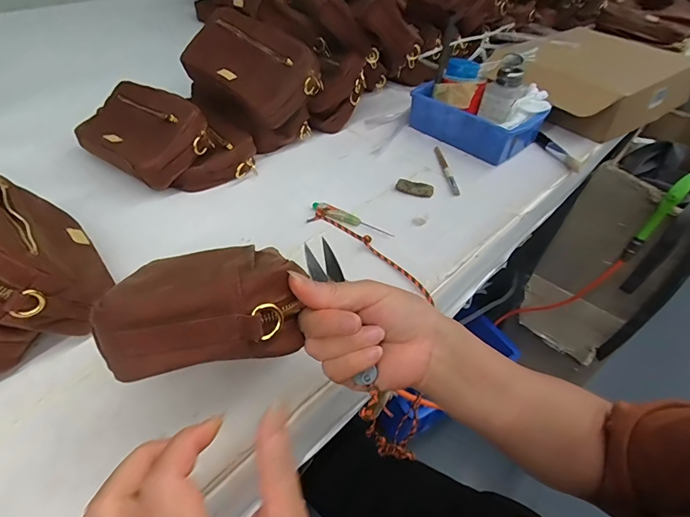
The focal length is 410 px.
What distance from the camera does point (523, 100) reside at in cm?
65.8

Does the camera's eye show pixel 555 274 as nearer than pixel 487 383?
No

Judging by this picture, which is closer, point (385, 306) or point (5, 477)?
point (385, 306)

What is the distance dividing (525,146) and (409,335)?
574 millimetres

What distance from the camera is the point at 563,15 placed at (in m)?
1.114

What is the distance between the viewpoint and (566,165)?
0.660 meters

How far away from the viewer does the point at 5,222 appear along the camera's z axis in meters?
0.341

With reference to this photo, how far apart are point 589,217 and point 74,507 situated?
93.4cm

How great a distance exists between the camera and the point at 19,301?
0.311 metres

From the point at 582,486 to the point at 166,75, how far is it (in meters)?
1.164

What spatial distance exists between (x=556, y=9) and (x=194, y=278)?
126.9 centimetres

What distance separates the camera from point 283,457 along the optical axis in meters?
0.212

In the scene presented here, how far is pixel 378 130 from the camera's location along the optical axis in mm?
703

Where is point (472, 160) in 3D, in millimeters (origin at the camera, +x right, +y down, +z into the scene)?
(207, -158, 658)

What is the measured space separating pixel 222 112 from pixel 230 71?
0.193 ft

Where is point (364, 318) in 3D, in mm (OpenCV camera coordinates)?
(13, 39, 269)

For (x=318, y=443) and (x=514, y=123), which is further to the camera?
(x=514, y=123)

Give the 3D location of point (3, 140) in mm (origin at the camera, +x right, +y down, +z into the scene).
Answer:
(-555, -191, 662)

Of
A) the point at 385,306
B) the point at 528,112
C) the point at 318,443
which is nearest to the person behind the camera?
the point at 385,306

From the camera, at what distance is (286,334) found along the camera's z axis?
0.257 meters

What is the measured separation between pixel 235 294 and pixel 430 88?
1.959ft

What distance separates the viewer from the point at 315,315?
10.20 inches

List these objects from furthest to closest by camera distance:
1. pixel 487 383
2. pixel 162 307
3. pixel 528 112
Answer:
pixel 528 112, pixel 487 383, pixel 162 307
